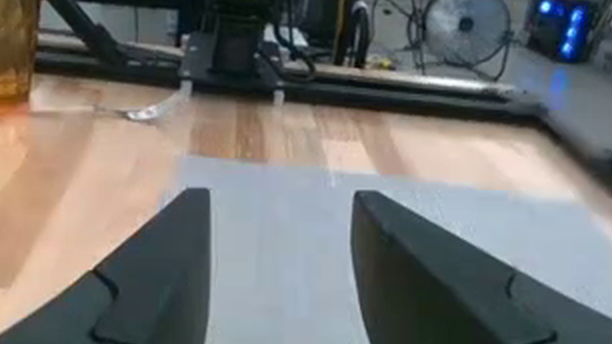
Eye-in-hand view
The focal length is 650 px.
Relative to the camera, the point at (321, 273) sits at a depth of 43.8cm.
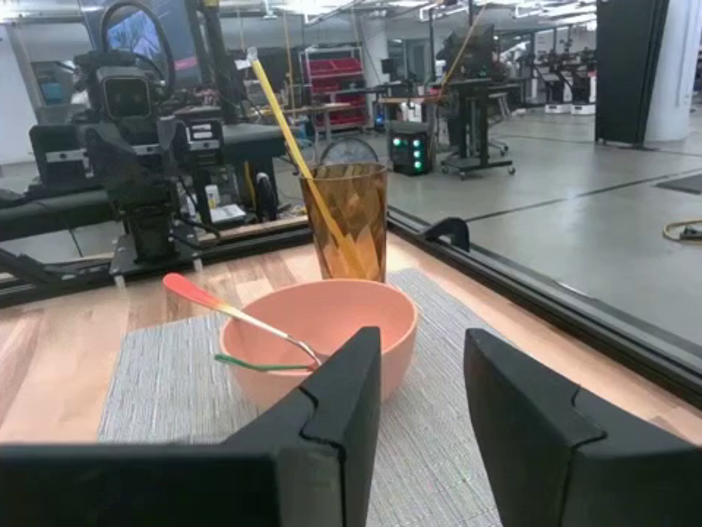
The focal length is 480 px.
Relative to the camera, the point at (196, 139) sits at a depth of 56.6cm.
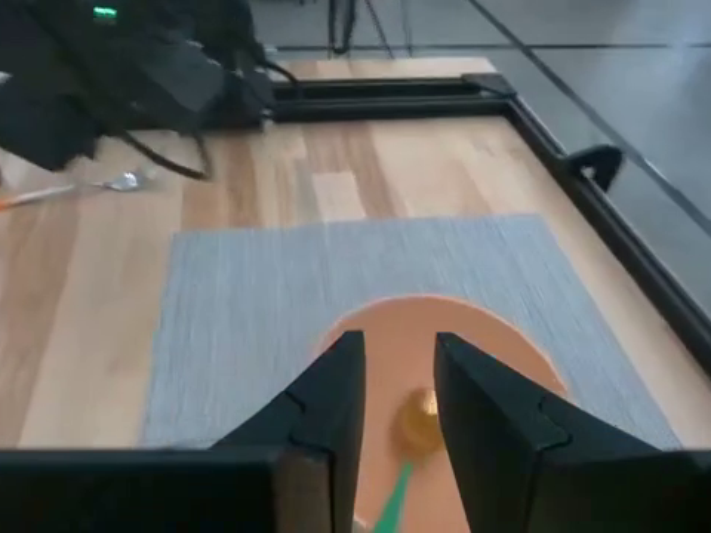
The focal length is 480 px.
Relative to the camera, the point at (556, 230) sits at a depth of 47.1cm.
